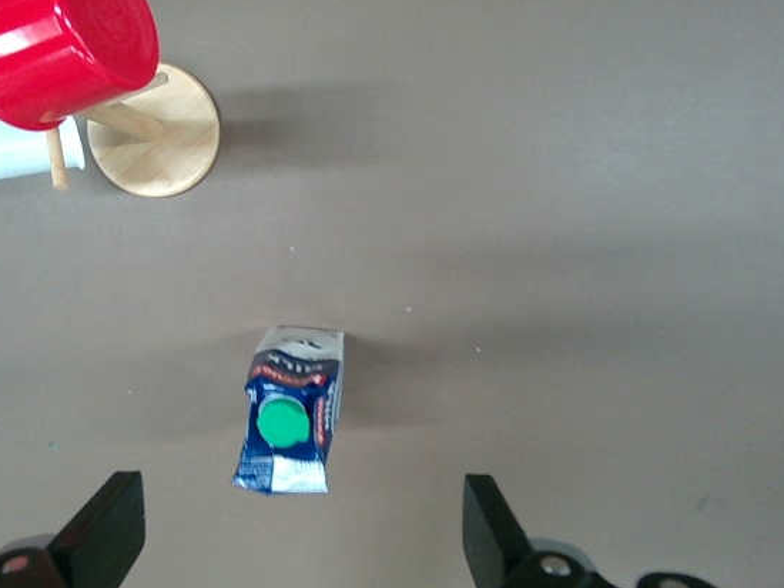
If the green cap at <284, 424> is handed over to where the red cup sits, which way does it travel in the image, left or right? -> Left.
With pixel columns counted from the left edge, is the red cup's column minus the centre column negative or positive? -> Negative.
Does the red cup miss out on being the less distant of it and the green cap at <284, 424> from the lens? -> No.
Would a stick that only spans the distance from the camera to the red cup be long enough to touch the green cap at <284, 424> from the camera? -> No.
